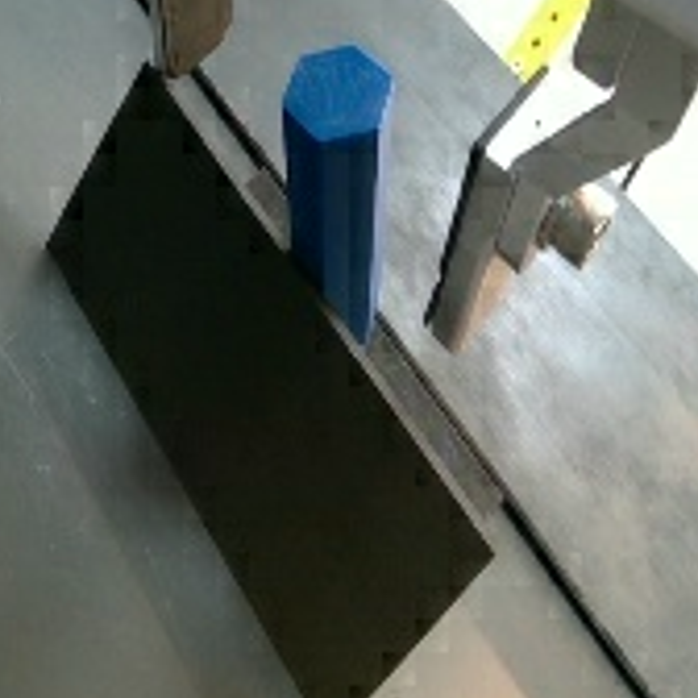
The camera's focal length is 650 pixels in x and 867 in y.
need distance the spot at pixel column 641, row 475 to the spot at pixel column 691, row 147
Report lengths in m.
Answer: 0.252
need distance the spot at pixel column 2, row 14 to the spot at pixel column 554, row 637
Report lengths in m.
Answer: 0.305
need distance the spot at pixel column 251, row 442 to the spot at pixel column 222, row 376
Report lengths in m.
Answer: 0.014
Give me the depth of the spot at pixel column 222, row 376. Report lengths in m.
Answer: 0.152
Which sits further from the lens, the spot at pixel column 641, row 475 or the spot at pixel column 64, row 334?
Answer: spot at pixel column 641, row 475
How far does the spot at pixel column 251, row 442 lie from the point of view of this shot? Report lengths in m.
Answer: 0.150
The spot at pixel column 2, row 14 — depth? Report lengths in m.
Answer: 0.240
